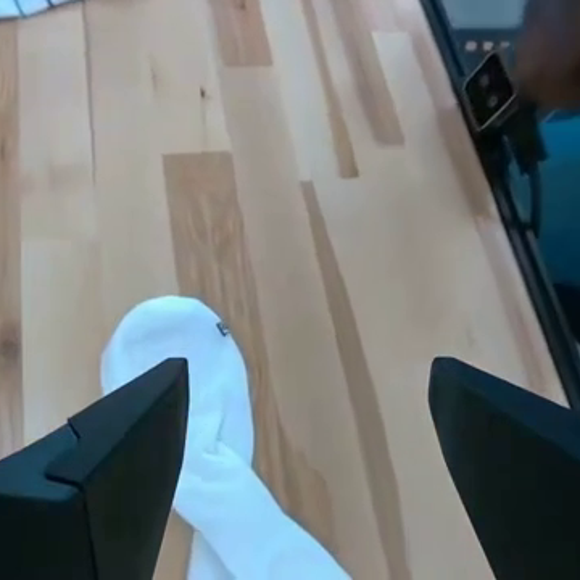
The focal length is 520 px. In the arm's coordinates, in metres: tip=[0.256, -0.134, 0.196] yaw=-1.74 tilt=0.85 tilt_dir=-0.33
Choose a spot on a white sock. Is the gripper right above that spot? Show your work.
White sock: pixel (250, 545)
Spot straight below the gripper: (217, 492)
Offset right in the picture: about 0.017 m
Offset up in the picture: about -0.023 m
Picture right, in the arm's axes = (cos(yaw), sin(yaw)) = (cos(-1.74), sin(-1.74)) = (-0.168, -0.986)
Picture up, in the arm's axes = (-sin(yaw), cos(yaw)) = (0.986, -0.168)
Move = offset right * picture right + offset up * picture up = 0.017 * (-0.168, -0.986) + (-0.023) * (0.986, -0.168) = (-0.026, -0.013) m
New position = tip + move = (0.256, -0.134) + (-0.026, -0.013) = (0.230, -0.147) m
Length of the move = sqrt((-0.026)^2 + (-0.013)^2) = 0.029 m
Lined up (within 0.02 m)? 0.029 >= 0.02, so no
